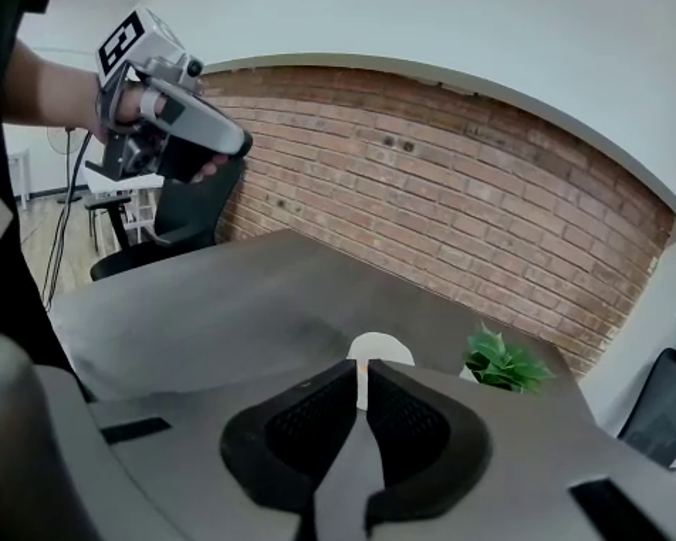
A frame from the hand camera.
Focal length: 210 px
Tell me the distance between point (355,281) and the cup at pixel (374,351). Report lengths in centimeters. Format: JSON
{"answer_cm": 34.5}
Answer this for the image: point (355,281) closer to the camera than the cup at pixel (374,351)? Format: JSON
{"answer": false}
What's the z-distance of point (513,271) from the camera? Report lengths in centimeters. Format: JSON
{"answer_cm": 57.4}
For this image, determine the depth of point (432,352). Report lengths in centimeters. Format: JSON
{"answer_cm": 45.3}
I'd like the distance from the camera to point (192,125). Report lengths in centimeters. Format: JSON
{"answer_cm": 13.6}
